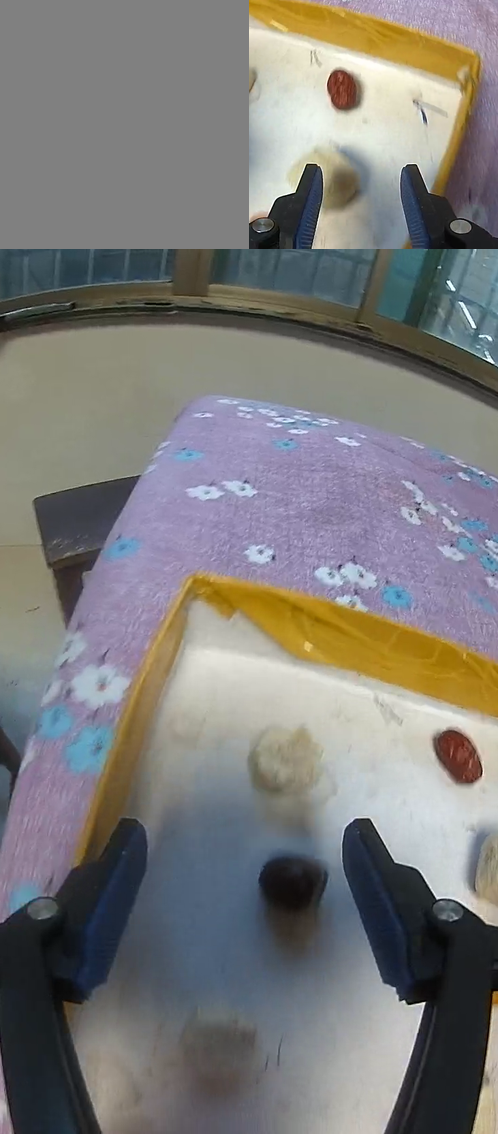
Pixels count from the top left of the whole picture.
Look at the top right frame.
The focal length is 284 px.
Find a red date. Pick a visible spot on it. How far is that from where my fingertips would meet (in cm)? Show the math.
Where the fingertips would meet: pixel (360, 176), depth ~ 12.9 cm
Red date: pixel (343, 88), depth ~ 18.1 cm
Ahead = object depth - fingertip depth = 18.1 - 12.9 = 5.2 cm
Right of the fingertips ~ -1.1 cm
Down from the fingertips ~ -4.3 cm
Total distance = sqrt(ahead**2 + right**2 + down**2) = sqrt(5.2**2 + (-1.1)**2 + (-4.3)**2) = 6.8 cm
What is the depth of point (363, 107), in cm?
18.5
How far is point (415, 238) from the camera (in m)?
0.09
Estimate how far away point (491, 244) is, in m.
0.07
